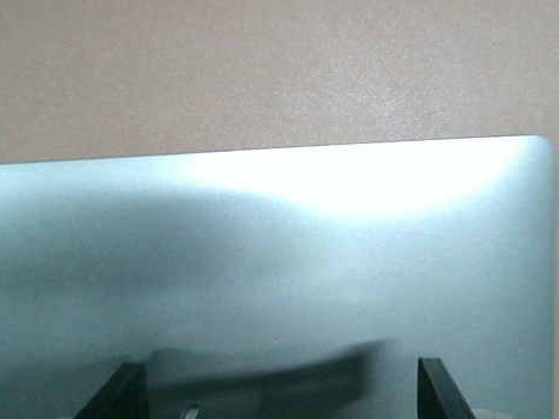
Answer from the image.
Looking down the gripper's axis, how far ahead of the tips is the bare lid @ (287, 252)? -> 0.015 m
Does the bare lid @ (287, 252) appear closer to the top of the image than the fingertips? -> yes
